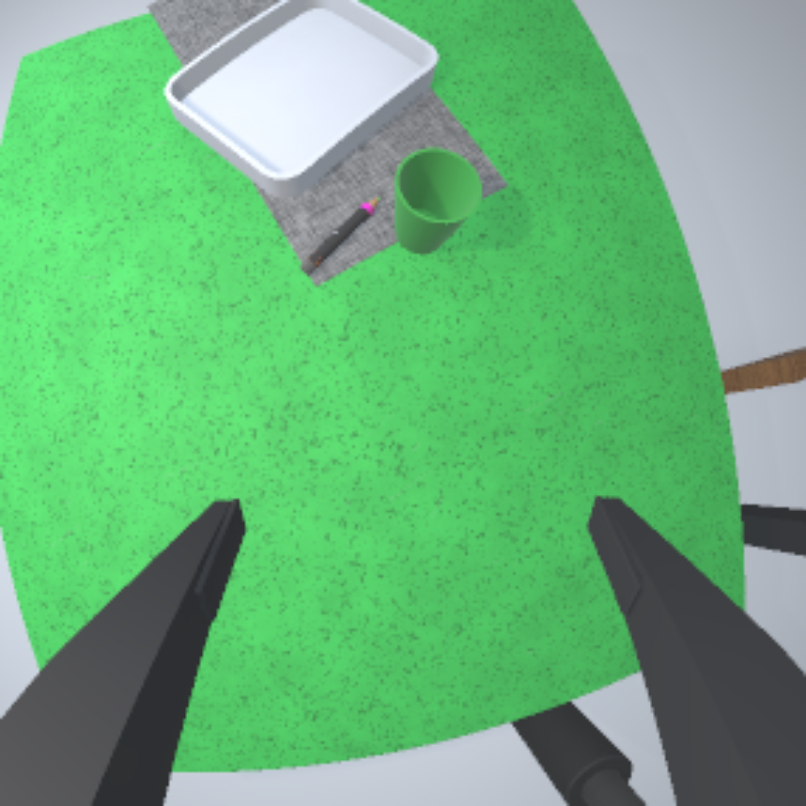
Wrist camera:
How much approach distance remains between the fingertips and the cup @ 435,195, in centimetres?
37.8 cm.
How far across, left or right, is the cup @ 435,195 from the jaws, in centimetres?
Right by 2.9 cm.
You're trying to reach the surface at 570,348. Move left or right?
Right.
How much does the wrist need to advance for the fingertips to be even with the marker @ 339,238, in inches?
14.3 in.
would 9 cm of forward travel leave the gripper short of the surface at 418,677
Yes.
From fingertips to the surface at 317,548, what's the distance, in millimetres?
328 mm.
